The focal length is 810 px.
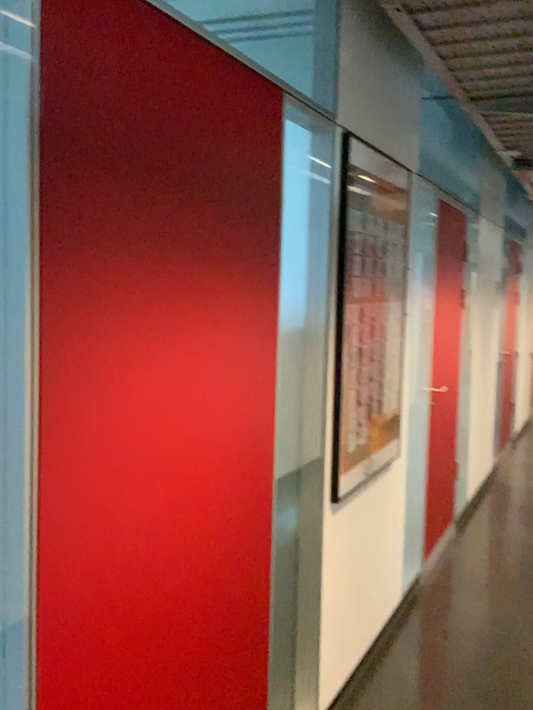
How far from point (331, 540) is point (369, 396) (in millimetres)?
565

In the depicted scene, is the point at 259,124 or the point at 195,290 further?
the point at 259,124

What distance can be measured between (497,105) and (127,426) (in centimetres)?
228

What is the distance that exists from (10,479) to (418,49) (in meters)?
1.84

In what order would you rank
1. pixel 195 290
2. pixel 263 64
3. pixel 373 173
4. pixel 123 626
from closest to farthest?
pixel 123 626 < pixel 195 290 < pixel 263 64 < pixel 373 173

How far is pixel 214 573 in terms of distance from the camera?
81.5 inches

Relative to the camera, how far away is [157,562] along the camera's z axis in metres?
1.78

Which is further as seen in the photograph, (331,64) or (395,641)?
(395,641)

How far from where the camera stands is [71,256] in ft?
4.71

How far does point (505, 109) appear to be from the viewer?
3.24 meters

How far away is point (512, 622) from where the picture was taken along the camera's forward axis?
3840mm

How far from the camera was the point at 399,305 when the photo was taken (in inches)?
155

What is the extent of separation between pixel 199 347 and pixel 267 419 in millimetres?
488

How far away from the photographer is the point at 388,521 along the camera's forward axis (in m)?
3.79

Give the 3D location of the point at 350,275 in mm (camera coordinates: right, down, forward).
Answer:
(305, -289, 2932)

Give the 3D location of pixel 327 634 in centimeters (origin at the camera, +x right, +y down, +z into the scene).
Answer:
(23, 104, 302)

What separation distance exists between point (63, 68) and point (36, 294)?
1.30 ft

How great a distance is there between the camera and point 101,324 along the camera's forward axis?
1.53 m

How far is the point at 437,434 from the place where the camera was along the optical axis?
4787mm

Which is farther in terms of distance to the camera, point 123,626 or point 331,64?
point 331,64

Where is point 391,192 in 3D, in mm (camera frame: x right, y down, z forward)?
(537, -696, 3441)

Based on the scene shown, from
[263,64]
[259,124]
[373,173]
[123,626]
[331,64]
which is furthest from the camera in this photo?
[373,173]

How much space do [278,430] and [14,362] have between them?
147cm
